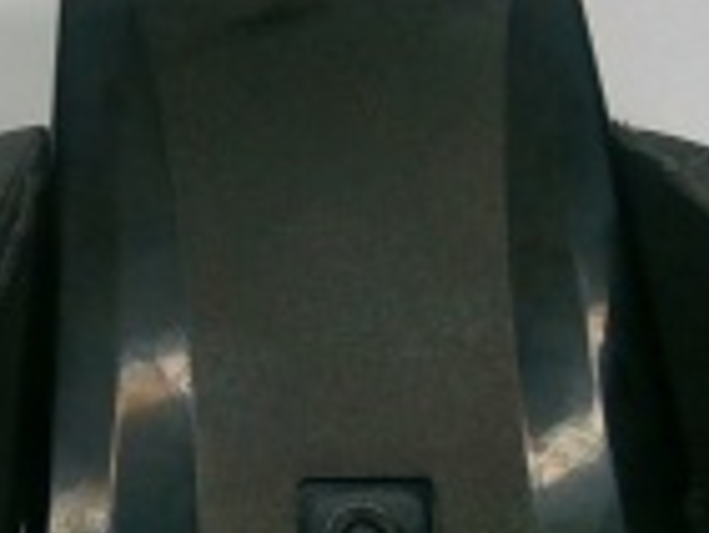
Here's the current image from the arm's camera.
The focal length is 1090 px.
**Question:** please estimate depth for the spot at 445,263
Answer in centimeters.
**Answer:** 8.4 cm

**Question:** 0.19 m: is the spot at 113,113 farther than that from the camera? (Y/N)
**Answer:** N

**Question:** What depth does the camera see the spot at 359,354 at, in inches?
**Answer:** 3.1 in

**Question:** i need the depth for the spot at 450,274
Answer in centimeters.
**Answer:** 8.4 cm

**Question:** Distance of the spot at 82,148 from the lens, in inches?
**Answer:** 3.4 in

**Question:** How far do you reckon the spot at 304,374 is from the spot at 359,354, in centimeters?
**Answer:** 0.4 cm

